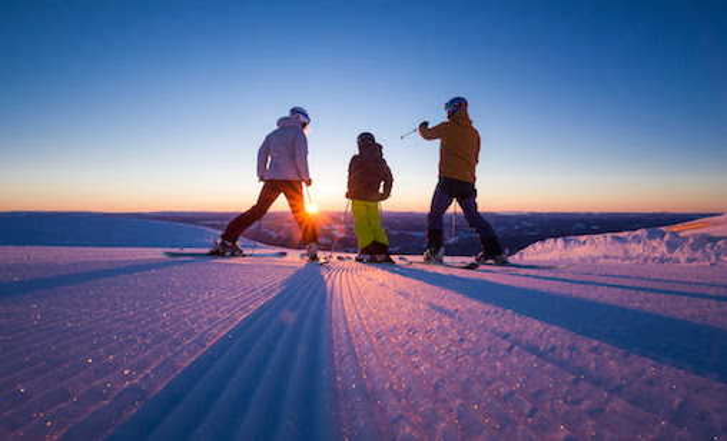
Any idea how wide the white ski jacket seen at (284, 152) is?
=> 1.6 ft
How wide does the skier in yellow pants seen at (369, 198) measure?
=> 1.6 ft
Estimate the camera's range to the black ski pant seen at (265, 206).
=> 12.3 ft
what depth is the white ski jacket seen at (284, 152) at
=> 12.5 ft
Report the depth value at the skier in white jacket seen at (276, 182).
=> 12.4 ft
